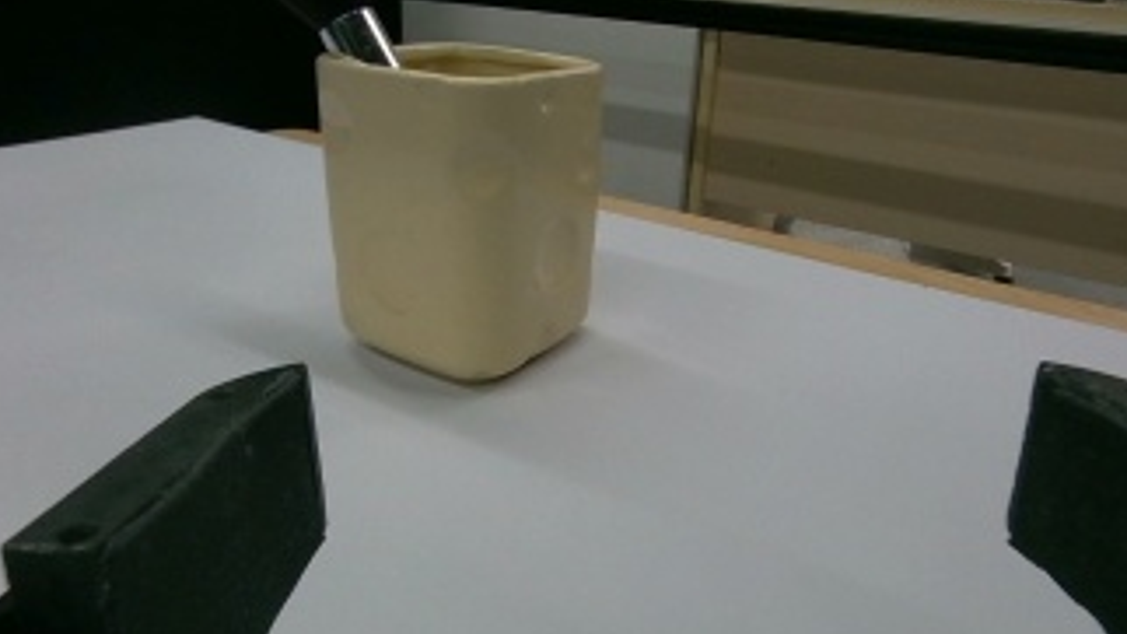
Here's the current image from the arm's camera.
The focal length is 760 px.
**Question:** Let me check the distance from the cream ceramic cup at (460, 131) to the brush handle at (351, 36). Give it in centimetres.
**Answer:** 5.8 cm

**Question:** So how far away from us is the brush handle in this picture, in centimetres?
**Answer:** 25.1 cm

**Question:** For my lab report, what is the width of the cream ceramic cup, in centimetres?
**Answer:** 9.5 cm

